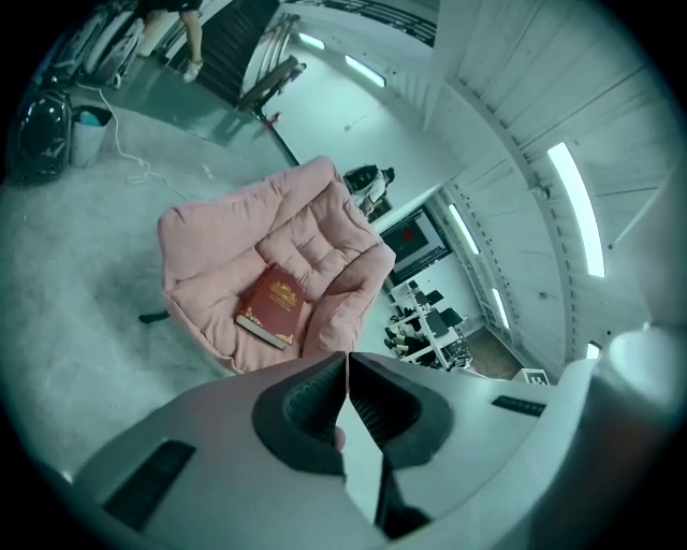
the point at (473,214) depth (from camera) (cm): 286
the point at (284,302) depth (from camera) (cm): 51
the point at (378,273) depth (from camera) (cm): 74
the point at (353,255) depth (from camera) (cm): 78
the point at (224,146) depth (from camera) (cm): 134
